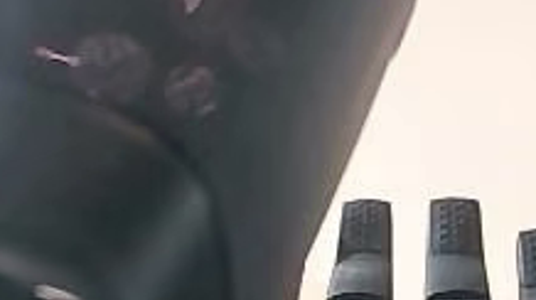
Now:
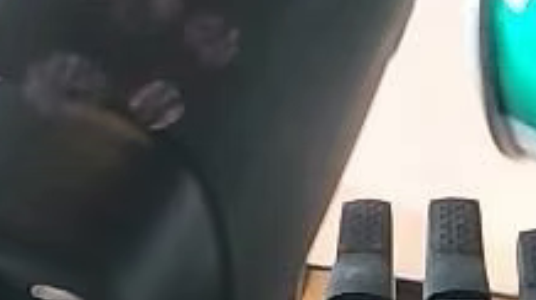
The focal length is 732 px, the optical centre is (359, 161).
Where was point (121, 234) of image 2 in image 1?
on the gripper
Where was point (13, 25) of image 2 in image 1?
on the gripper
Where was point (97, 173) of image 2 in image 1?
on the gripper
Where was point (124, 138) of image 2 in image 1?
on the gripper
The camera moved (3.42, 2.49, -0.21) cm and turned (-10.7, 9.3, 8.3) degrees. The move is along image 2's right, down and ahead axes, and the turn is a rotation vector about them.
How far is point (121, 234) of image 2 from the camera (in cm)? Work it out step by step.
Same point in image 1: it moves with the camera, so can't triangulate
Depth by eye: about 5.0 cm
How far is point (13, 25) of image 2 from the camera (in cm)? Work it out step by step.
Same point in image 1: it moves with the camera, so can't triangulate
Depth by eye: about 5.3 cm
